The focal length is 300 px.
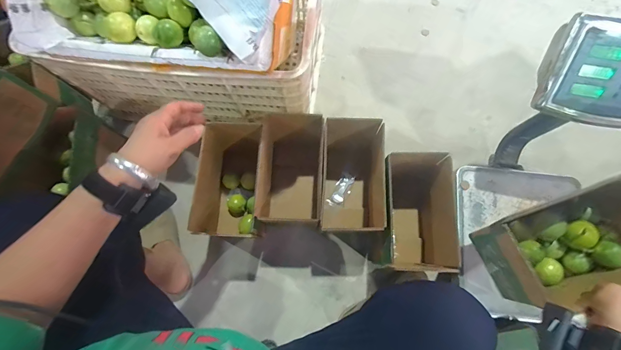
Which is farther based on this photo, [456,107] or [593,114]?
[456,107]

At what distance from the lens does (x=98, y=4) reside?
549 mm

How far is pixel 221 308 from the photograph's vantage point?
0.724 meters

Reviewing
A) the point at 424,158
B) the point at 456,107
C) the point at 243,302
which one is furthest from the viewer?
the point at 456,107

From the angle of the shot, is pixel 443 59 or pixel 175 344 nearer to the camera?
pixel 175 344

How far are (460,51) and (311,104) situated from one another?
18.87 inches

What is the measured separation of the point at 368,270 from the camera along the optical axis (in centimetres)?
75.9

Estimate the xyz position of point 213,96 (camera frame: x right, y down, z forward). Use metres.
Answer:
(-0.216, -0.174, 0.661)

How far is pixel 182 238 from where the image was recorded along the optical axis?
2.459 ft

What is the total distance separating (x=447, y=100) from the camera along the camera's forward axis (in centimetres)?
85.0

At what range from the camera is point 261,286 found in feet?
2.451

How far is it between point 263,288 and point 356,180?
0.369 meters

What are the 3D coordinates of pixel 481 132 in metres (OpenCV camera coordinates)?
(0.478, -0.118, 0.831)

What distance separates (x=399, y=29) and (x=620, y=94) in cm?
59.3

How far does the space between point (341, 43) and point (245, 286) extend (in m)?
0.750

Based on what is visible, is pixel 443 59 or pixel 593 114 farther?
pixel 443 59

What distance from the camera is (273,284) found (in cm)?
74.8

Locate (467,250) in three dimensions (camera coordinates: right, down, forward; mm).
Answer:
(350, 168, 663)

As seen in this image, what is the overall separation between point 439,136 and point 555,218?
13.99 inches

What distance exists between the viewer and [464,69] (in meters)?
0.879

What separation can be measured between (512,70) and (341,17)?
0.543 m

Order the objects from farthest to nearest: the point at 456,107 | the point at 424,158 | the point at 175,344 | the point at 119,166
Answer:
the point at 456,107
the point at 424,158
the point at 119,166
the point at 175,344

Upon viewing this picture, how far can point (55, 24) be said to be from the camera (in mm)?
559
